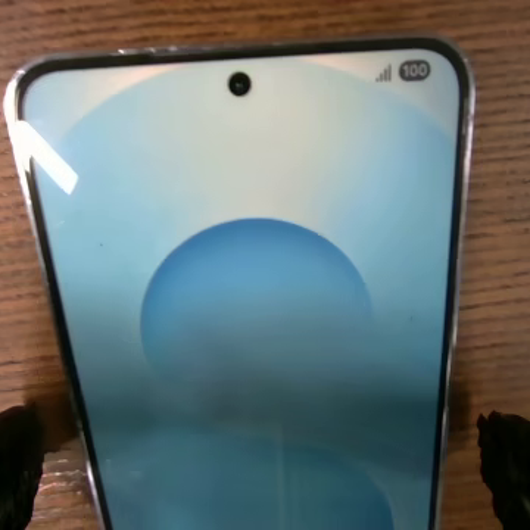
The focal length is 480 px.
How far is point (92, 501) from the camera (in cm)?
10.6
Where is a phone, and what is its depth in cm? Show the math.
Location: (243, 174)
Edges: (47, 283), (457, 283)
Size in pixels = 457 - 47 = 410 px
Actual size ~ 7.2 cm
Distance = focal length * actual size / size in pixels = 480 * 7.2 / 410 = 8.4 cm
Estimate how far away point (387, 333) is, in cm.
8.8
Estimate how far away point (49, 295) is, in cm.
8.4
